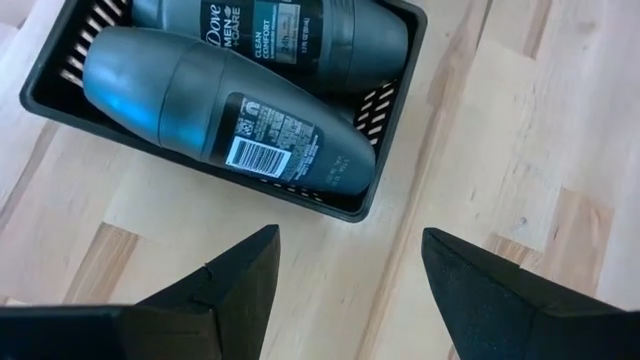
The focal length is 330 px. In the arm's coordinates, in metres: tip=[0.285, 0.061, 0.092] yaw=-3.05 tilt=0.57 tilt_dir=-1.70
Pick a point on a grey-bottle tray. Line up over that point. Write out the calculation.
Grey-bottle tray: at (384, 110)
Spot straight below the gripper: (318, 244)
Error right in the image ≈ 0.027 m
Error up in the image ≈ 0.066 m
Image right, in the arm's axes = (cos(yaw), sin(yaw)) = (cos(-3.05), sin(-3.05)) = (-0.996, -0.091)
Image up, in the arm's axes = (-sin(yaw), cos(yaw)) = (0.091, -0.996)
Move = error right * image right + error up * image up = 0.027 * (-0.996, -0.091) + 0.066 * (0.091, -0.996) = (-0.021, -0.068) m
New position = tip + move = (0.285, 0.061) + (-0.021, -0.068) = (0.264, -0.007) m
Distance to move = sqrt((-0.021)^2 + (-0.068)^2) = 0.071 m
Lined up before the move (within 0.02 m)? 0.071 >= 0.02, so no
